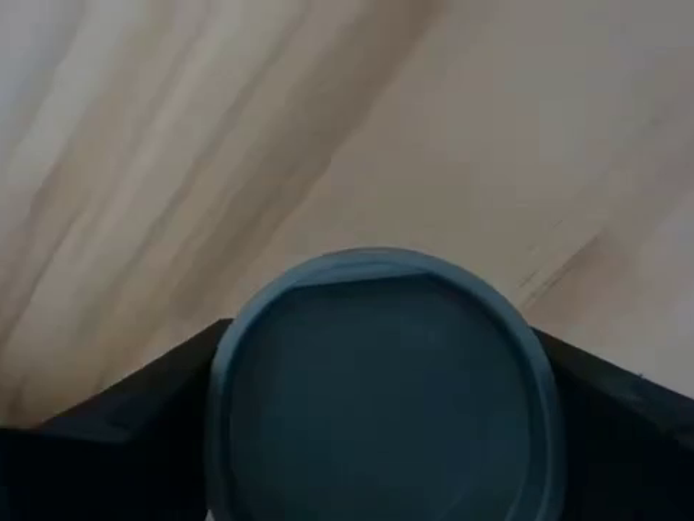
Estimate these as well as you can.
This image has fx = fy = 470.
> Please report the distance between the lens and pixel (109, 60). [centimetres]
21.6 centimetres
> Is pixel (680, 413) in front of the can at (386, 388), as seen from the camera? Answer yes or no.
yes
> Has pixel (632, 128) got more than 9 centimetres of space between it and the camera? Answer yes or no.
yes
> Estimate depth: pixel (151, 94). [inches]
8.5 inches
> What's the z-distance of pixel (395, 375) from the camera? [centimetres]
8.8 centimetres
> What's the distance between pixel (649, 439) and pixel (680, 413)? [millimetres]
7 millimetres
